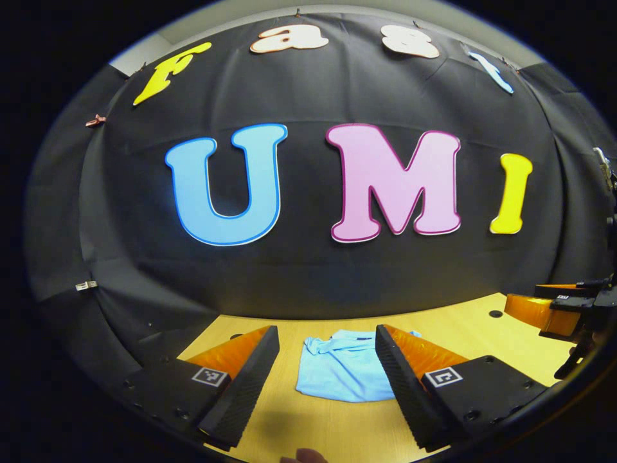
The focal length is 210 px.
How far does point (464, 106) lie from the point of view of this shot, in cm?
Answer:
34.7
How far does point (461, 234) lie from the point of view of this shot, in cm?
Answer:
44.6
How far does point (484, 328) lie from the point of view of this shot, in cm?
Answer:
36.8
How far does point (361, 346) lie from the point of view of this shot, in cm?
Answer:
45.2
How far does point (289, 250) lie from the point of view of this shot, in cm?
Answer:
49.8
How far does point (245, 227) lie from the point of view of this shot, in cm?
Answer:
47.6
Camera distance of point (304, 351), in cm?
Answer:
46.3
